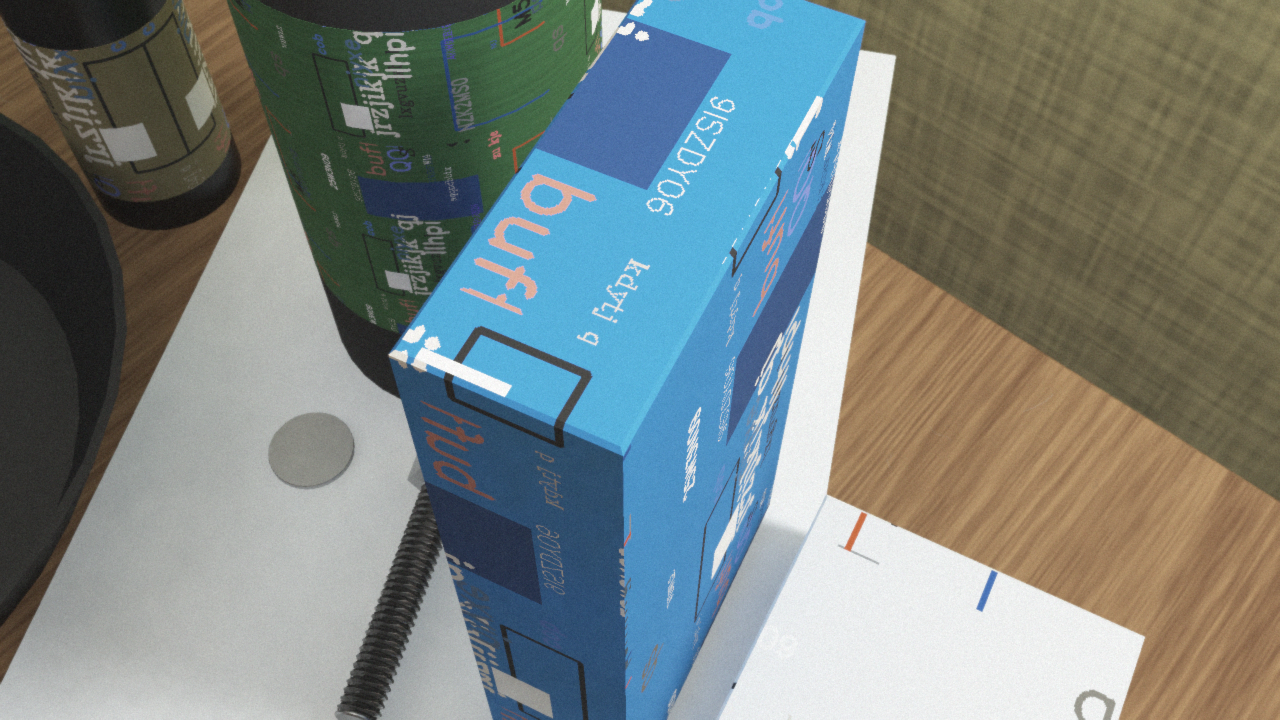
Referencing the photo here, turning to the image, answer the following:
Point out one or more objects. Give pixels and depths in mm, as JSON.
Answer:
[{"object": "coin", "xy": [311, 450], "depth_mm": 393}]

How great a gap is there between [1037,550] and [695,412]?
0.651 ft

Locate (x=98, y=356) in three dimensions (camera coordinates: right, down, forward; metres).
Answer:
(-0.157, -0.001, 0.383)

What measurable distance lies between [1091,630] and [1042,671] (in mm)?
18

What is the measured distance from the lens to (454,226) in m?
0.33

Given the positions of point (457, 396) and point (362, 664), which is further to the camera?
point (362, 664)

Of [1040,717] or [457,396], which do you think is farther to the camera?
[1040,717]

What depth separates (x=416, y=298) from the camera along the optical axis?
1.157ft

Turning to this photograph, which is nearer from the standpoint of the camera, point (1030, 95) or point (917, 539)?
point (917, 539)

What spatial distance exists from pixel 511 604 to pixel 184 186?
0.24m

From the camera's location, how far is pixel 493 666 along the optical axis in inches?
11.61

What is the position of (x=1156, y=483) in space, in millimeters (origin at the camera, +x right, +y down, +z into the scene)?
(154, 37, 393)

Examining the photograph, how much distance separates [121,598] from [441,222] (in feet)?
0.48

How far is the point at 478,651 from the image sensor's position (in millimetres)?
291

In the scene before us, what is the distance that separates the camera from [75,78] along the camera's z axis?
15.06 inches

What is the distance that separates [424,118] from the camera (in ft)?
0.96

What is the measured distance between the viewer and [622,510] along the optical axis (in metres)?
0.20

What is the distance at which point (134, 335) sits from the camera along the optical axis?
42.0 centimetres
